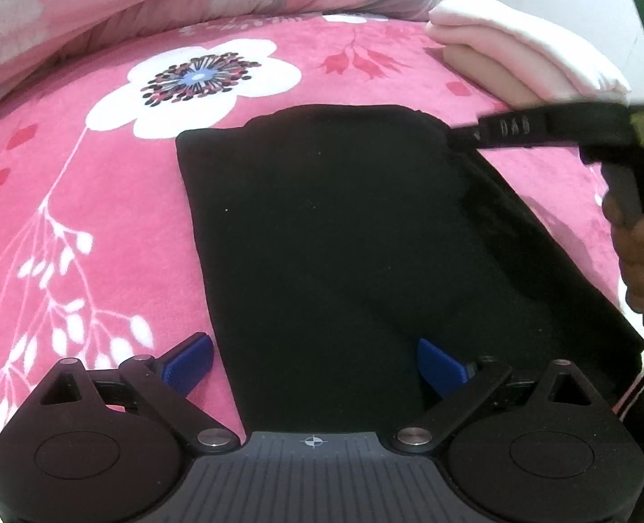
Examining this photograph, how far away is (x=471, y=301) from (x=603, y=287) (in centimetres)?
14.9

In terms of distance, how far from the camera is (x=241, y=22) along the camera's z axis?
1.499 ft

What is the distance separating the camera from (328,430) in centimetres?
11.9

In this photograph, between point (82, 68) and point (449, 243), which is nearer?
point (449, 243)

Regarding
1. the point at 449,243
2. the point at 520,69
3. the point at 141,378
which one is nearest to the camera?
the point at 141,378

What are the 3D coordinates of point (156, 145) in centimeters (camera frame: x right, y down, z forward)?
(-14.2, -10.0, 25.3)

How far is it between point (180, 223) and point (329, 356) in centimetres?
12.6

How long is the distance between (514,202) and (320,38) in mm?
403

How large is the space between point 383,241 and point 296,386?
0.091m

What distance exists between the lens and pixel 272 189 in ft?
0.650

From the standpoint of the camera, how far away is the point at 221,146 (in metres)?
0.219

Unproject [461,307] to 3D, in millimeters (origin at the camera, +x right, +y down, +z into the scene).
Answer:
(68, 23, 154)

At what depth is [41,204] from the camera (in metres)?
0.202

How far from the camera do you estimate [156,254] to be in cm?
18.3

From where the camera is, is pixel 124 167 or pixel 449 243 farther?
pixel 124 167

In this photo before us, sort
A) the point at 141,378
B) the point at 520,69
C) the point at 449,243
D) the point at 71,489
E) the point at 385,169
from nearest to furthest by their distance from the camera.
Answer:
1. the point at 71,489
2. the point at 141,378
3. the point at 449,243
4. the point at 385,169
5. the point at 520,69

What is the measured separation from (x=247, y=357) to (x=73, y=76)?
505 mm

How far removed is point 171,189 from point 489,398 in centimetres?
22.5

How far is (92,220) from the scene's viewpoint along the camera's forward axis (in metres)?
0.196

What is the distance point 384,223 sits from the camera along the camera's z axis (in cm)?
18.9

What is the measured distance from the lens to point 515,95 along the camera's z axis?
36.8cm

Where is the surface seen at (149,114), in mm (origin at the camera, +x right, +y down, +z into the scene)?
(-173, -148, 284)
